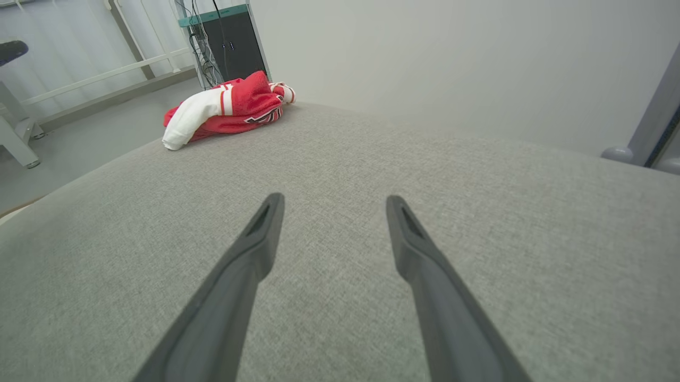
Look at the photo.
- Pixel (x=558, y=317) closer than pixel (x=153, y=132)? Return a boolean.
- true
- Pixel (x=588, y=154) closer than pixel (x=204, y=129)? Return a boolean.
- false
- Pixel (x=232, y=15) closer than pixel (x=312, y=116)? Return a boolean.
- false
